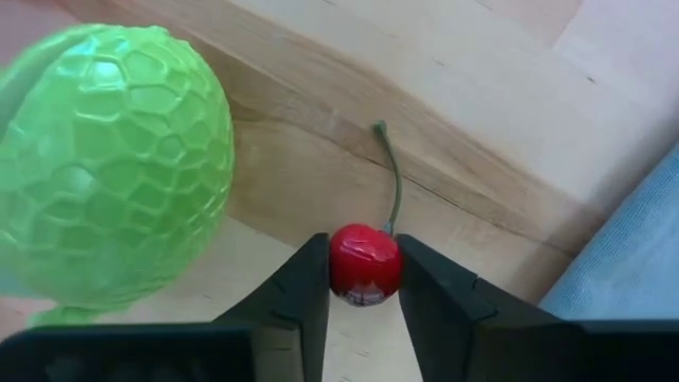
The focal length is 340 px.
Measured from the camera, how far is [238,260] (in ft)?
0.373

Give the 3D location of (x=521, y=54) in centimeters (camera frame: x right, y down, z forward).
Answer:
(5.1, -3.8, 9.7)

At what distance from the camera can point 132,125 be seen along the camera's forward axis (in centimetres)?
6.4

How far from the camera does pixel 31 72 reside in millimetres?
61

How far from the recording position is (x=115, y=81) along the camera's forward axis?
6.3 centimetres

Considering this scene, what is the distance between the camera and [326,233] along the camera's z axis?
0.347 ft

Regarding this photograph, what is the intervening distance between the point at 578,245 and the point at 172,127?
12.3 centimetres

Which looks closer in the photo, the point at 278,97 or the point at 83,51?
the point at 83,51

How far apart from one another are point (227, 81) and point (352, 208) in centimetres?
5.3

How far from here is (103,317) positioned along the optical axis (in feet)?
0.389

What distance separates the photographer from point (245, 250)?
0.370ft

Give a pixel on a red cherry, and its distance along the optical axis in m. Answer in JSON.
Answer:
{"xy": [365, 264], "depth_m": 0.095}

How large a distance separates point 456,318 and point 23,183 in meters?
0.084

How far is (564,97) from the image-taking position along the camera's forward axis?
9.9 centimetres

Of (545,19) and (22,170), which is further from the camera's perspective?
(545,19)

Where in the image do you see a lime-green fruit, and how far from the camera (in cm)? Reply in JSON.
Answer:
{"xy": [111, 159], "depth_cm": 6.4}

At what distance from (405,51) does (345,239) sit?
0.055m

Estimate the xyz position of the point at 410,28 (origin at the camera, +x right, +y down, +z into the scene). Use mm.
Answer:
(20, -45, 95)
